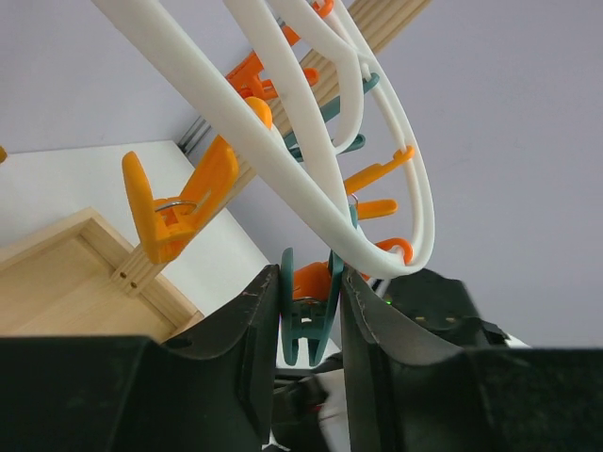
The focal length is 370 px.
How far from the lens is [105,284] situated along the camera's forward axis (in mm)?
531

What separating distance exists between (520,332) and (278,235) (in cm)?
57.2

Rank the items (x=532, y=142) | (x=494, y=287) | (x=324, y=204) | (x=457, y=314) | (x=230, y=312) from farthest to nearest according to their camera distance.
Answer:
(x=494, y=287) > (x=532, y=142) > (x=457, y=314) > (x=324, y=204) > (x=230, y=312)

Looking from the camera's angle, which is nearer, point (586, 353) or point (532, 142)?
point (586, 353)

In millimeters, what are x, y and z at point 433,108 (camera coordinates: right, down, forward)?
(245, -227, 704)

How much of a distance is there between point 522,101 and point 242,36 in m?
0.536

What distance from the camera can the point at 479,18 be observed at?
2.091 ft

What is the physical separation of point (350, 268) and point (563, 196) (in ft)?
2.336

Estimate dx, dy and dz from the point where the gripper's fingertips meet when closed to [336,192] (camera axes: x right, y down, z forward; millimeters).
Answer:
(9, -30, -28)

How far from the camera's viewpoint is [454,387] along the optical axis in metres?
0.035

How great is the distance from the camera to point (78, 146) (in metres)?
0.643

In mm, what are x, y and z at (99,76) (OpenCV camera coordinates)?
(-310, -225, 546)

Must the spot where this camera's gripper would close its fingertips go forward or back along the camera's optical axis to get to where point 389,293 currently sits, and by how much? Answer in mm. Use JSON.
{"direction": "forward", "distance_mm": 107}

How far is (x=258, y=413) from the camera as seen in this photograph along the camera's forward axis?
83mm

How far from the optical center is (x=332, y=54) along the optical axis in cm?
16.5

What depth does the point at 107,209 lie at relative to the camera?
0.617m

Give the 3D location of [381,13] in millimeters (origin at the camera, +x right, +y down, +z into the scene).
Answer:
(66, -188, 321)

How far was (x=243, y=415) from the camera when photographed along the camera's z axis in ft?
0.228

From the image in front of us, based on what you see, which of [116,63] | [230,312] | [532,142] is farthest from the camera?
[532,142]

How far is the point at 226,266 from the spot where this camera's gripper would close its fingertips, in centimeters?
62.3

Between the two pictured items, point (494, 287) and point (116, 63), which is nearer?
point (116, 63)

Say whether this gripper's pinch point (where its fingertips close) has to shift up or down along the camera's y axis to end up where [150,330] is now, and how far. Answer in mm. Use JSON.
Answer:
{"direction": "down", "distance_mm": 133}

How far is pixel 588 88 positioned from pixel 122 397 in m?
0.803

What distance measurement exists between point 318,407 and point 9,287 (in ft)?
1.383

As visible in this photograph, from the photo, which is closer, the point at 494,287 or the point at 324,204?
the point at 324,204

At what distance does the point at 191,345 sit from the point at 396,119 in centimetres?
17.2

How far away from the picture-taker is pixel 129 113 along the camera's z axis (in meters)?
0.672
